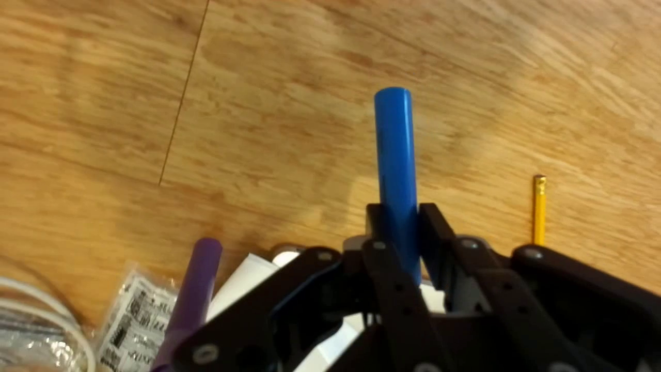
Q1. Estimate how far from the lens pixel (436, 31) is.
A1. It's about 0.240 m away.

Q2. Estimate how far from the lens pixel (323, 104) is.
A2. It's about 0.242 m away.

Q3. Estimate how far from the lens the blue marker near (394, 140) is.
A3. It's about 0.169 m away.

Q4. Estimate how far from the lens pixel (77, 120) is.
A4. It's about 0.222 m away.

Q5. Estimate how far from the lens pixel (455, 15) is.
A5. It's about 0.239 m away.

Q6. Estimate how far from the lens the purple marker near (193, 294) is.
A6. It's about 0.203 m away.

